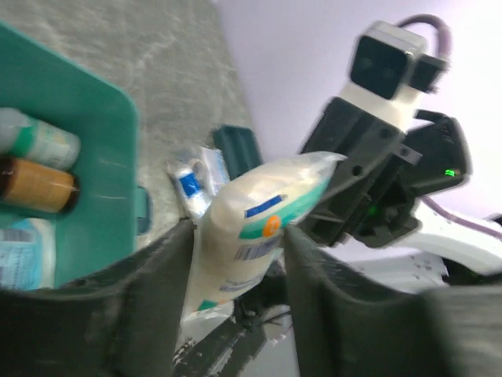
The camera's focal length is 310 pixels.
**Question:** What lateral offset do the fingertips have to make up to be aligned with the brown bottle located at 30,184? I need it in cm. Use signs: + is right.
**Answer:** -19.8

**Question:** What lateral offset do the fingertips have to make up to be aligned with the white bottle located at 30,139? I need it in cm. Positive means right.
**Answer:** -20.6

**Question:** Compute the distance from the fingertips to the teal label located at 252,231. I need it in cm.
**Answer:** 2.3

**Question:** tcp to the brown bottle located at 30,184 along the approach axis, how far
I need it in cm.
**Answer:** 9.3

